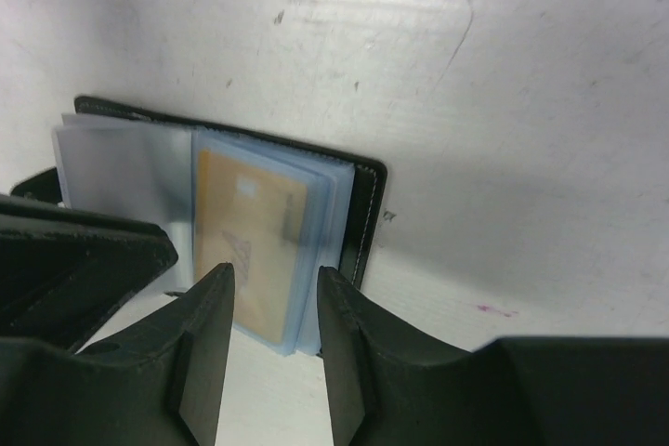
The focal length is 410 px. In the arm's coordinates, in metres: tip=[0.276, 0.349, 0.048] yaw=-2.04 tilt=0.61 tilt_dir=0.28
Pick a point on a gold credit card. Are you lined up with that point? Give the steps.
Gold credit card: pixel (251, 200)
Where the gripper would land if it went straight down: (297, 245)
Error right in the image ≈ -0.022 m
Error up in the image ≈ 0.016 m
Image right, in the arm's axes = (cos(yaw), sin(yaw)) = (cos(-2.04), sin(-2.04)) = (-0.452, -0.892)
Image up, in the arm's axes = (-sin(yaw), cos(yaw)) = (0.892, -0.452)
Move = error right × image right + error up × image up = -0.022 × (-0.452, -0.892) + 0.016 × (0.892, -0.452) = (0.024, 0.012) m
Target = tip + move = (0.276, 0.349) + (0.024, 0.012) = (0.300, 0.361) m
Length of the move = √(0.024² + 0.012²) = 0.027 m
Lined up (within 0.02 m)? 0.027 ≥ 0.02, so no
